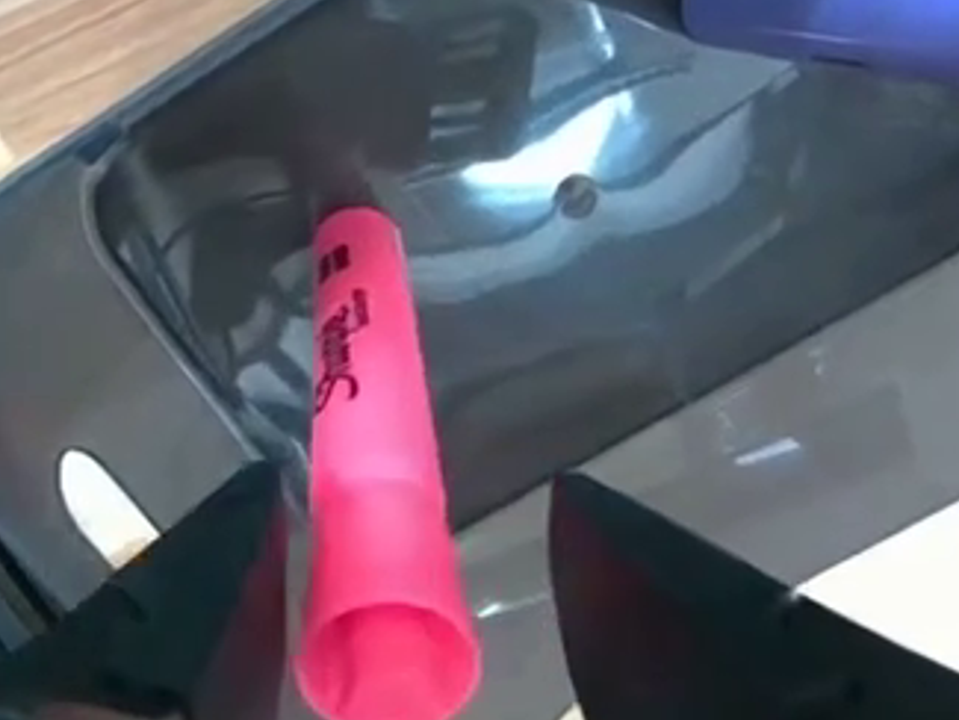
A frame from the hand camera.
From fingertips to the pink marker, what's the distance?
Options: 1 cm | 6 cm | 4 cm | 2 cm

2 cm

